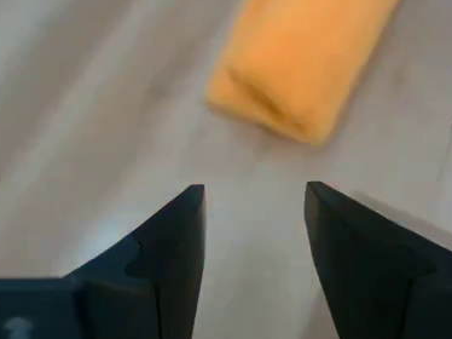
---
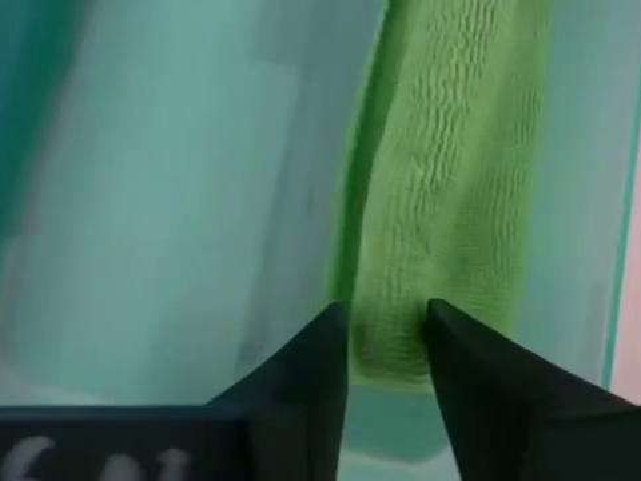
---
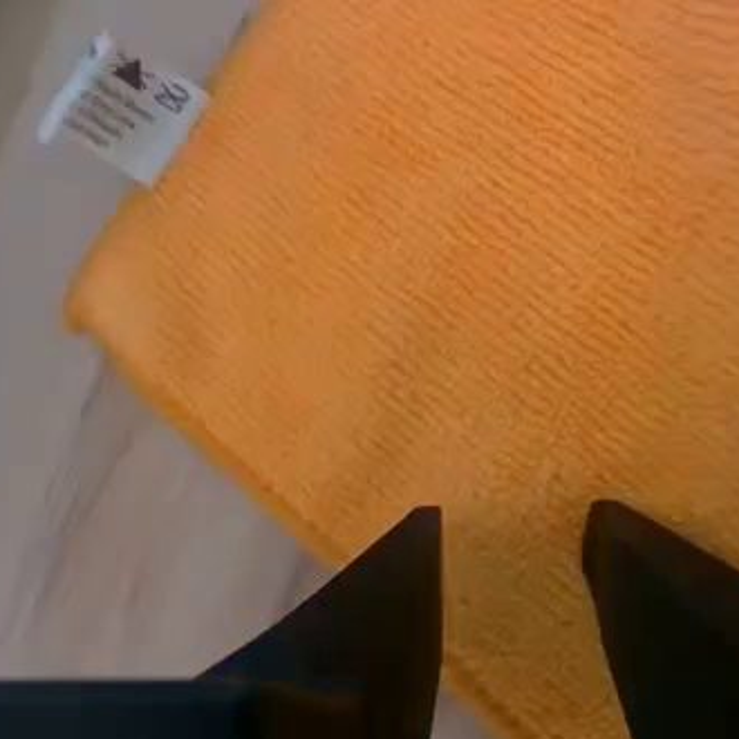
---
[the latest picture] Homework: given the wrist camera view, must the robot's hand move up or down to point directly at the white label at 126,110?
Going by the hand-eye camera, the hand must shift toward the white label at 126,110 up.
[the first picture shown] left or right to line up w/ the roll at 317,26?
With the gripper as reference, the roll at 317,26 sits to the right.
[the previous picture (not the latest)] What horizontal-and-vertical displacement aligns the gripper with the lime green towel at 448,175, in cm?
The planar move that aligns the end effector with the lime green towel at 448,175 is 1.8 centimeters to the right and 3.3 centimeters up.
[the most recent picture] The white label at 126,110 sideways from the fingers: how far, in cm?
Taken left-right from the claw, the white label at 126,110 is located 6.8 centimeters to the left.
